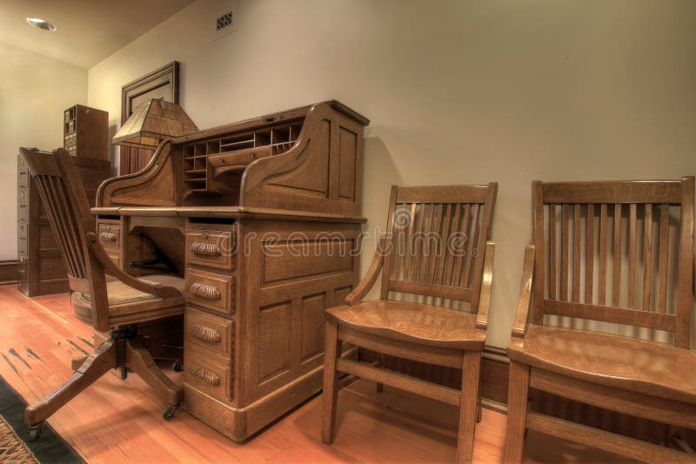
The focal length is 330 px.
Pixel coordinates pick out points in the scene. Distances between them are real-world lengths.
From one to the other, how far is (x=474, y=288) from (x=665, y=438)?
751 millimetres

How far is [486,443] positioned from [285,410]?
802 millimetres

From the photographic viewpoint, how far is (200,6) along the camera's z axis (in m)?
2.76

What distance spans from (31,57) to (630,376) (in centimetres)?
590

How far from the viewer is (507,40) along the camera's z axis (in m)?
1.45

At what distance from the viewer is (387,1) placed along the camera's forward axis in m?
1.76

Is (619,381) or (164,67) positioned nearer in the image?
(619,381)

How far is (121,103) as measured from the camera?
367 cm

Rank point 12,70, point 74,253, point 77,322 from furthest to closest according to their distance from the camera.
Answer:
point 12,70 > point 77,322 > point 74,253

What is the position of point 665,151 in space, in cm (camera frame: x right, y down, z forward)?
(115, -29, 119)

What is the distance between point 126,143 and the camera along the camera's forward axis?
8.16ft

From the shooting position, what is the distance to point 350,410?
4.78 feet

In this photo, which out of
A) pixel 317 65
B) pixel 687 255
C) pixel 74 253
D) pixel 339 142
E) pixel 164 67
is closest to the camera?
pixel 687 255

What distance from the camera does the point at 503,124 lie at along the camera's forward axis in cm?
147

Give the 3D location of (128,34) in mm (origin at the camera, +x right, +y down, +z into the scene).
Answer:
(-2258, -2030, 3365)

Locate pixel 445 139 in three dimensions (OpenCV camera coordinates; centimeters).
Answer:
(48, -45, 161)

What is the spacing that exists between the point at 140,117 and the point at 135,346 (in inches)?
65.0

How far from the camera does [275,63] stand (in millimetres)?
2260

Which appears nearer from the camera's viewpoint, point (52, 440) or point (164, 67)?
point (52, 440)

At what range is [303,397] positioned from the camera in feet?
4.81

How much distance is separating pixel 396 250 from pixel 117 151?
3.77 m

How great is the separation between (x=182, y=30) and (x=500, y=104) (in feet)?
9.44

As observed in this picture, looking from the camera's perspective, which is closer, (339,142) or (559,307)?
(559,307)
